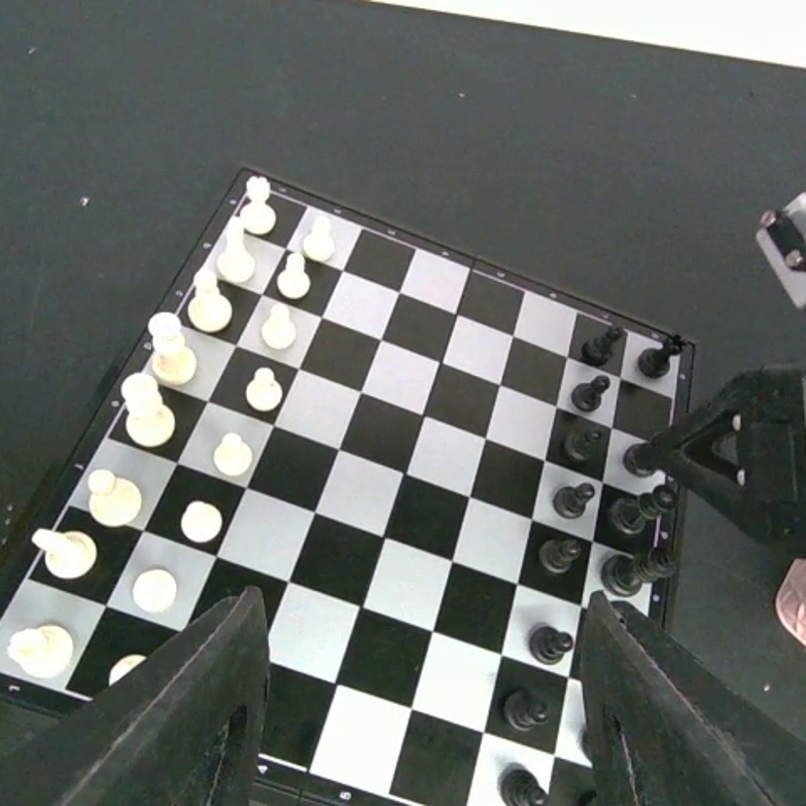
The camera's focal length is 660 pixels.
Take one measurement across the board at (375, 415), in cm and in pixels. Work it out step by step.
Physical size ≈ 24.6 cm
Endpoints: (267, 714), (437, 245)
Size in pixels = sqrt((437 - 267)^2 + (714 - 245)^2) = 499 px
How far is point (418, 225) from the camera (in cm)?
38.6
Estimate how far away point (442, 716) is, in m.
0.266
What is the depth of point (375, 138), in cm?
40.9
